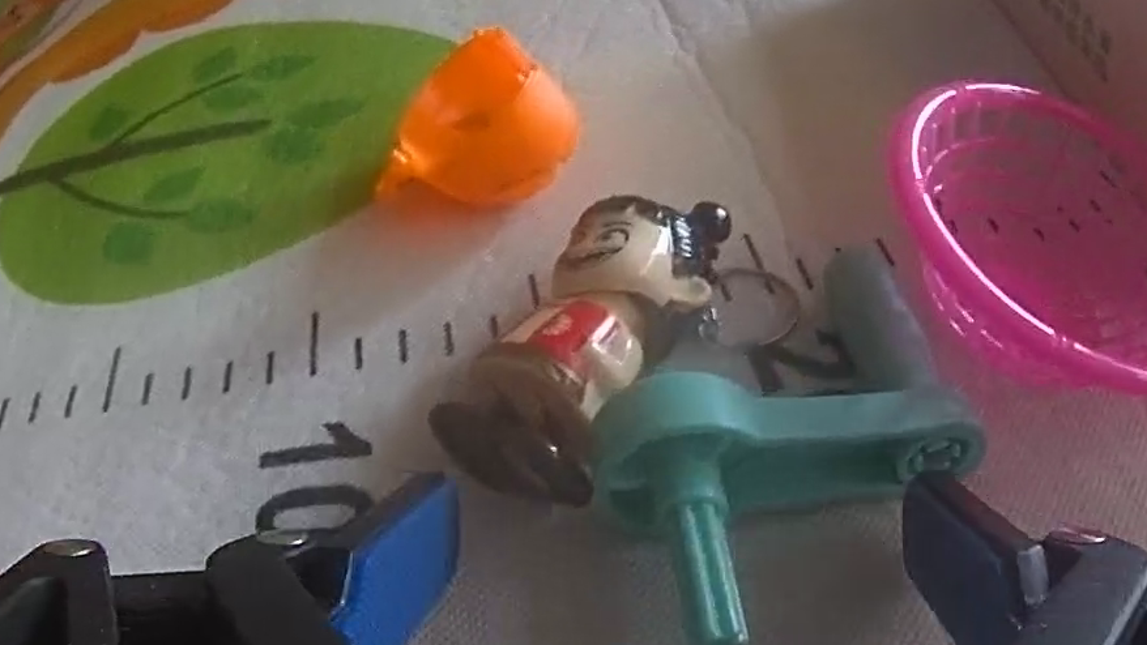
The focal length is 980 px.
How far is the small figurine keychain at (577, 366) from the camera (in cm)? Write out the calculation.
Actual size ≈ 7.1 cm
Edge pixels: (487, 485), (704, 202)
Size in pixels = √((704 − 487)² + (485 − 202)²) = 357 px
Depth = focal length × actual size / size in pixels = 980 × 7.1 / 357 = 19.5 cm
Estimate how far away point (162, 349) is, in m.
0.203
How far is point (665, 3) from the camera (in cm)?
32.0
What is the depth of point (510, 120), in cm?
21.1
